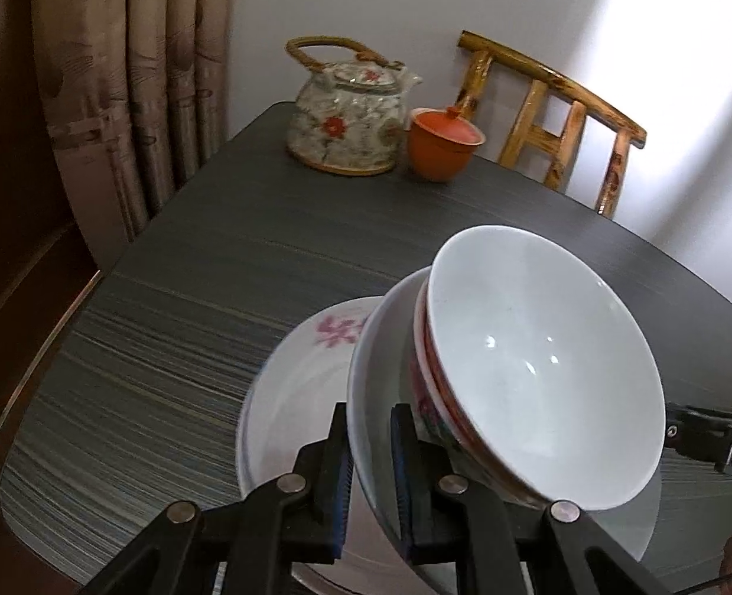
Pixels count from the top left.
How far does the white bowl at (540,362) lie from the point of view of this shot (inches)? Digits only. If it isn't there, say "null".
5.4
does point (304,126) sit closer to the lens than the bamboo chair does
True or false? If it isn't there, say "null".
true
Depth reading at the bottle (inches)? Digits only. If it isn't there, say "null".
null
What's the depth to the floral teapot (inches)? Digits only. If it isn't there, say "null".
13.0
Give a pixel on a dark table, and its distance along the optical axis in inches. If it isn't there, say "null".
(239,237), 11.3 inches
